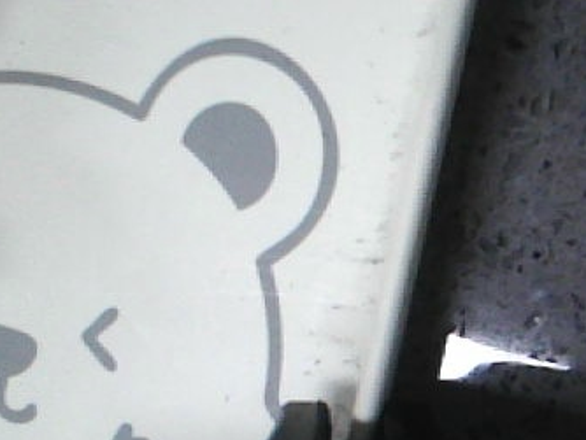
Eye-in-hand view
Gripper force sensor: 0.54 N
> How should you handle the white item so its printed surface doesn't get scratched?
Grip it gently by the edges
> Tell me how far into the scene point (216, 354) sits, measured from the camera. Report lengths in millimetres. Return JSON.
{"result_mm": 137}
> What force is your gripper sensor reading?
0.54 N
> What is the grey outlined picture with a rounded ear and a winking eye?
A cartoon animal face, like a bear
> How far would I have to move to get from point (400, 425) to point (69, 191) in a straight line, in millimetres? Return JSON.
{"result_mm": 74}
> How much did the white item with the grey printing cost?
I can't tell its price from a photo.
